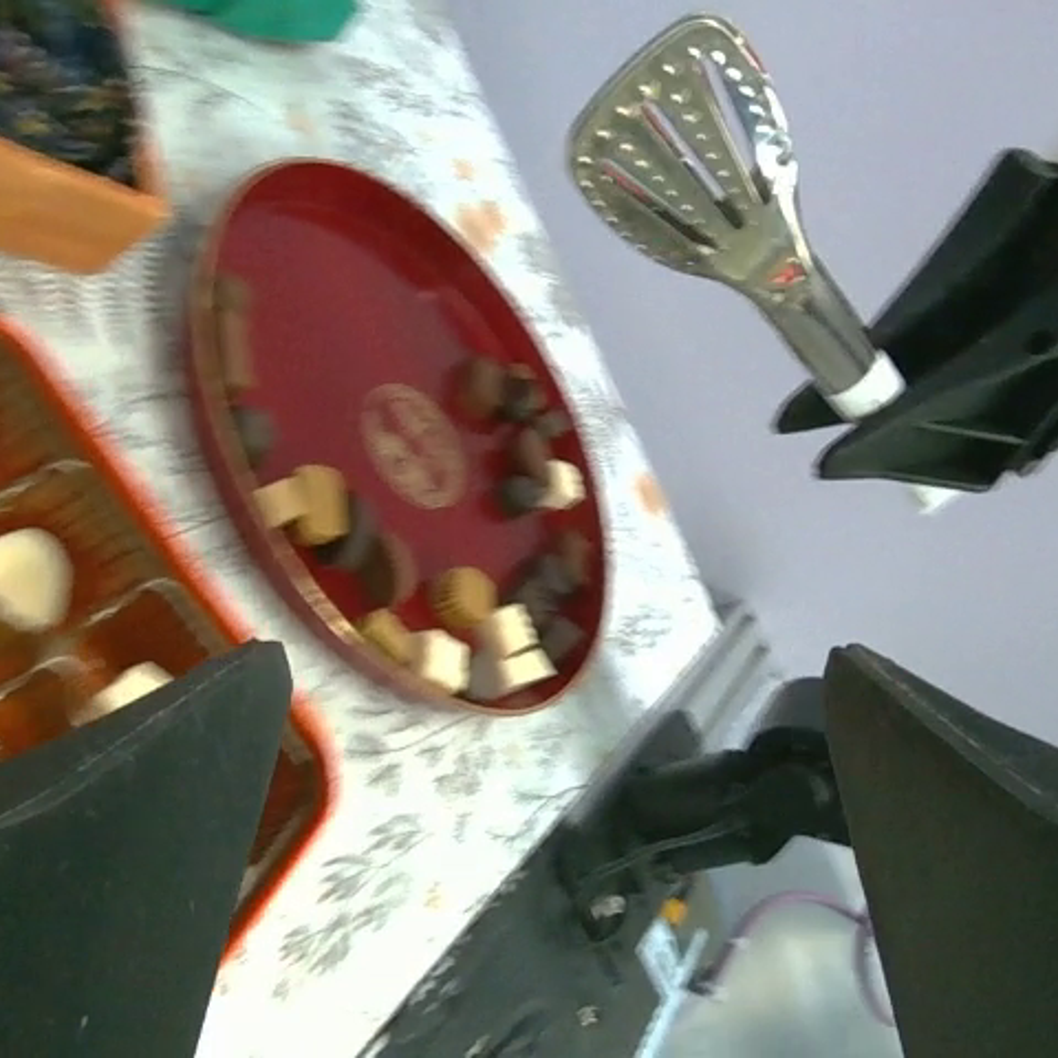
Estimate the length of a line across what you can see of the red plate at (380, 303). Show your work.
Physical size ≈ 28.9 cm
Opposite edges: (251, 179), (530, 710)
Apparent size = sqrt((530 - 251)^2 + (710 - 179)^2) = 600 px
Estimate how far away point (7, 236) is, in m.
0.329
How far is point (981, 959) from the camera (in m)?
0.093
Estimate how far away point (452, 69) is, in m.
0.720
